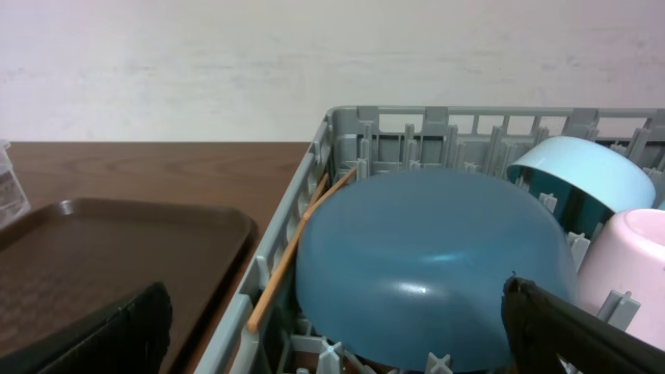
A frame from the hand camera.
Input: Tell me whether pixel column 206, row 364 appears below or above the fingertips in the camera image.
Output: Pixel column 206, row 364 appears below the fingertips in the camera image.
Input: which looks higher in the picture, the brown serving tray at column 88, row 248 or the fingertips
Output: In the picture, the brown serving tray at column 88, row 248 appears higher than the fingertips.
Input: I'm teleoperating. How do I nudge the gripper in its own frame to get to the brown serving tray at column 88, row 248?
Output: The hand-frame displacement from the fingertips to the brown serving tray at column 88, row 248 is 27.8 cm to the left, 15.4 cm down and 24.5 cm forward.
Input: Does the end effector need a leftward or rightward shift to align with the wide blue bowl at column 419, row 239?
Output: From what I can see, right.
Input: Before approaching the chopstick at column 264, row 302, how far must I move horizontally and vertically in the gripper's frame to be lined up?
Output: To center the chopstick at column 264, row 302 on the tool axis, the gripper moves 3.9 cm to the left and 7.5 cm down.
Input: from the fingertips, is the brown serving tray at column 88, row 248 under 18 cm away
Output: Nope
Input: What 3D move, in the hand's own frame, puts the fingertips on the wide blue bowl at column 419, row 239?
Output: The TCP reaches the wide blue bowl at column 419, row 239 after a tool-frame translation of 5.5 cm to the right, 4.5 cm down and 10.4 cm forward.
